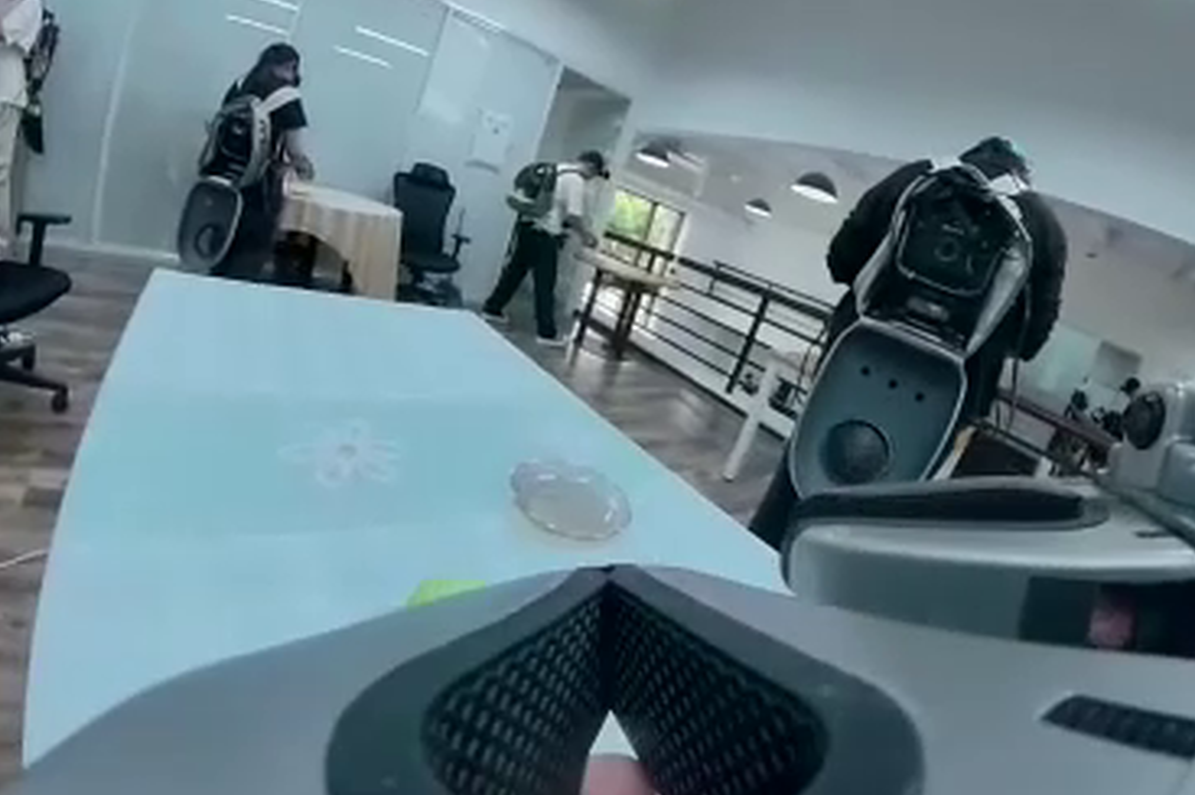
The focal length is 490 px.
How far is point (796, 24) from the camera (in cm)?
349.8
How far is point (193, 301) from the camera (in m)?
0.781
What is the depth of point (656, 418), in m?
3.225
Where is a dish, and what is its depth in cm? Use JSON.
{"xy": [568, 500], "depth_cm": 61.5}
